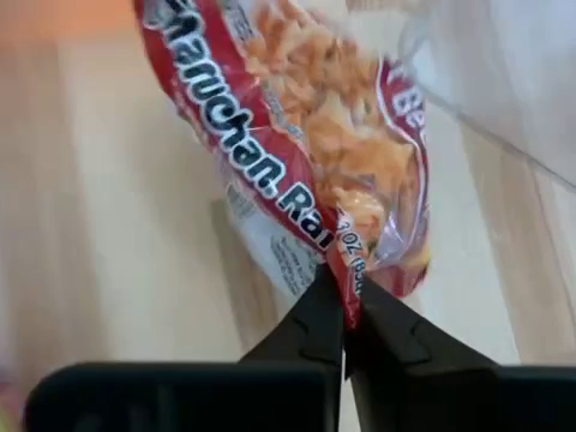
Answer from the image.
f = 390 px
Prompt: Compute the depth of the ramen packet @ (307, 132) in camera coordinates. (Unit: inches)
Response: 4.3 inches

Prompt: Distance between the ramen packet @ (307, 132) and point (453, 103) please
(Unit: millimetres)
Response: 128 millimetres

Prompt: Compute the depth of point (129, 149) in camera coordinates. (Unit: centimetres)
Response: 18.2 centimetres

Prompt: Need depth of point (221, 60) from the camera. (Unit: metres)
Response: 0.104 metres

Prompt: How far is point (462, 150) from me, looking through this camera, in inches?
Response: 7.8 inches

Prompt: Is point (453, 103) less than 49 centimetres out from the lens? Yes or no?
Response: Yes

